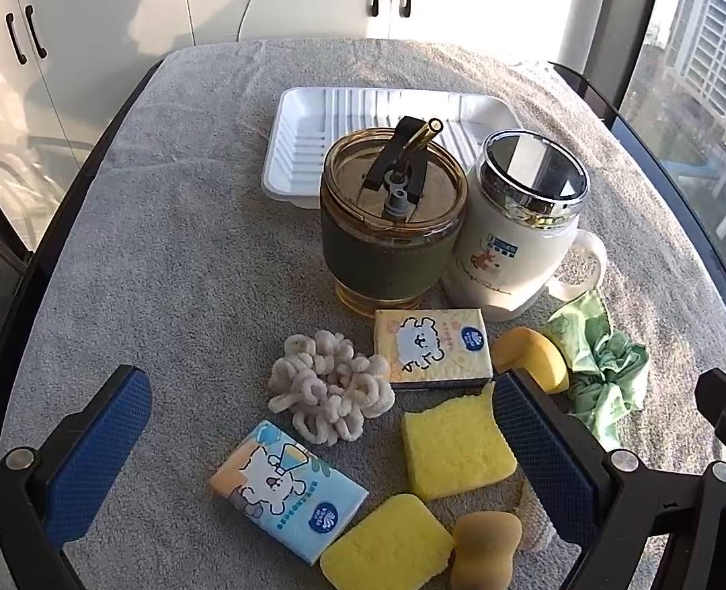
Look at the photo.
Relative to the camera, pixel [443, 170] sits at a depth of 0.246 m.
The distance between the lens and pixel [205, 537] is 0.205 m.
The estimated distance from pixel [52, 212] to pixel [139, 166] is 0.884 m.
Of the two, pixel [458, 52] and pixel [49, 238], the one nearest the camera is pixel [49, 238].
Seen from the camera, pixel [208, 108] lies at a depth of 0.459 m.
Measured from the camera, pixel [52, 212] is 0.956 m away.
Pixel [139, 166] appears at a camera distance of 0.387 m.
